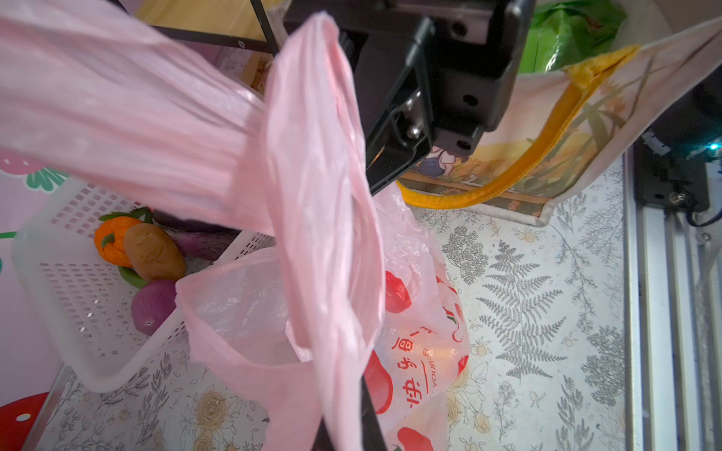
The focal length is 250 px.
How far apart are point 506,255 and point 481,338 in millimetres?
107

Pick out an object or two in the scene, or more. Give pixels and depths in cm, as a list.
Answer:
- white tote (586, 129): 22.0 cm
- bright green packet (570, 35): 24.1 cm

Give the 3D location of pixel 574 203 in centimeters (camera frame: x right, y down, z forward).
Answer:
(30.6, -4.3, 34.4)

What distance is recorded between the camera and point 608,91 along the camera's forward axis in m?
0.191

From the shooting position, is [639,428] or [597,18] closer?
[597,18]

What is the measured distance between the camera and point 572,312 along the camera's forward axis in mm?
308

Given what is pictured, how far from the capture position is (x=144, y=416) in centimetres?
34.4

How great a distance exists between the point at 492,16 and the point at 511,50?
12 millimetres

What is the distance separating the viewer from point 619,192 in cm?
34.1

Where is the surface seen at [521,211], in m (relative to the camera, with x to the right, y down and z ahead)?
(0.234, -0.033, 0.345)

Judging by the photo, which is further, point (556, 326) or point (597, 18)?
point (556, 326)

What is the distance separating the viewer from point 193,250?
1.188 ft

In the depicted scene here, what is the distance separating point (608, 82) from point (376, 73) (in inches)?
8.31

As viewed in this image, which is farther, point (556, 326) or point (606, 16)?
point (556, 326)

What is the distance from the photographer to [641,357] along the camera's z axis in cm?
28.8

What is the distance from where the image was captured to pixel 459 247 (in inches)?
13.76

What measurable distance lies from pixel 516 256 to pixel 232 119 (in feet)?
1.231

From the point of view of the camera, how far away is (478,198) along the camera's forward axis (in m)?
0.275
